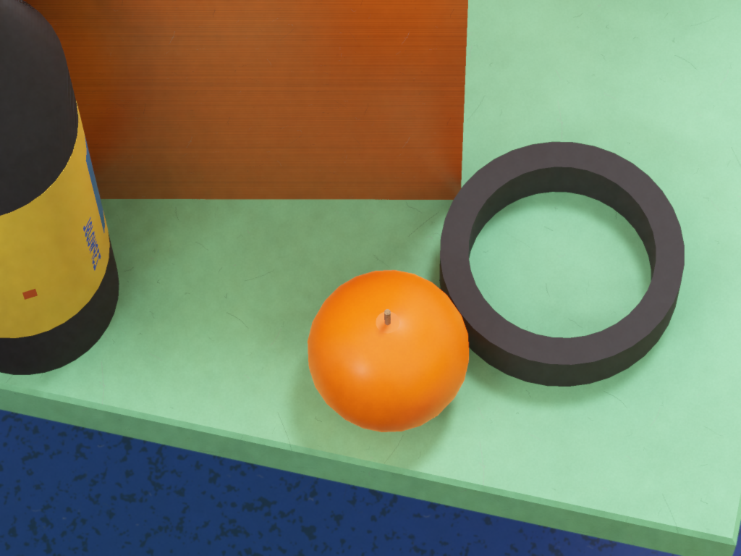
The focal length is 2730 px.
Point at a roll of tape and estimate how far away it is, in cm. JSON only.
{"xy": [589, 181], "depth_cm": 112.7}
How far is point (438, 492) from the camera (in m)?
1.105
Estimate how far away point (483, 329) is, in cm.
109.1
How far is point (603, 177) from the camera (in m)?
1.119
